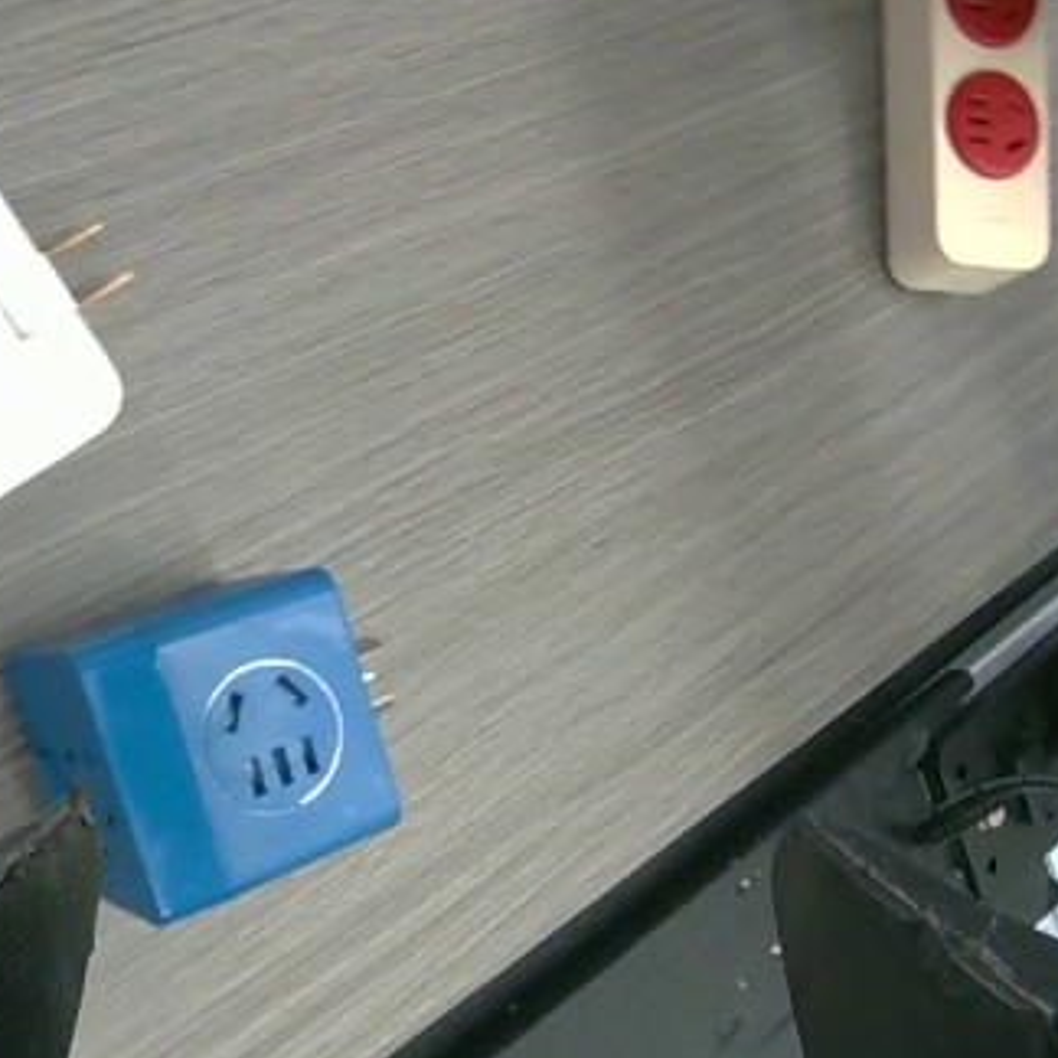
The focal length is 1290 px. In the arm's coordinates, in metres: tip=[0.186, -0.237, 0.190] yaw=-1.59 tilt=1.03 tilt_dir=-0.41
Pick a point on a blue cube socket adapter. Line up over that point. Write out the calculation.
Blue cube socket adapter: pixel (230, 742)
Going straight down, the gripper lands at: (127, 794)
Gap right in the image ≈ 0.021 m
Gap up in the image ≈ 0.009 m
Image right, in the arm's axes = (cos(yaw), sin(yaw)) = (cos(-1.59), sin(-1.59)) = (-0.019, -1.000)
Image up, in the arm's axes = (-sin(yaw), cos(yaw)) = (1.000, -0.019)
Move = gap right * image right + gap up * image up = 0.021 * (-0.019, -1.000) + 0.009 * (1.000, -0.019) = (0.009, -0.021) m
New position = tip + move = (0.186, -0.237) + (0.009, -0.021) = (0.195, -0.258) m
Length of the move = sqrt(0.009^2 + (-0.021)^2) = 0.023 m
Lined up before moving (within 0.02 m)? 0.023 >= 0.02, so no
